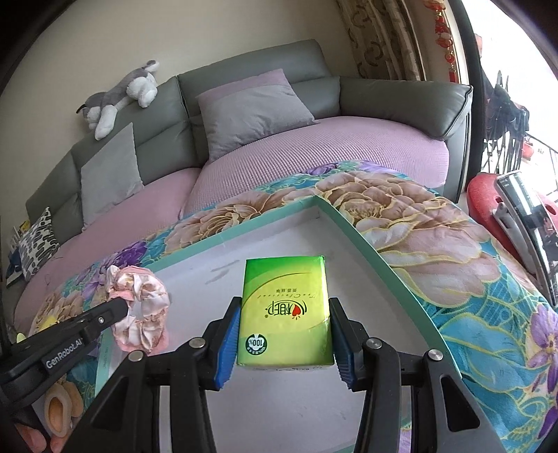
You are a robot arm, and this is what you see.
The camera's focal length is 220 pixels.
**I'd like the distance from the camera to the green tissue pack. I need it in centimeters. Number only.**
9.7

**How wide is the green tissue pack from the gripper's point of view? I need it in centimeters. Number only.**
4.5

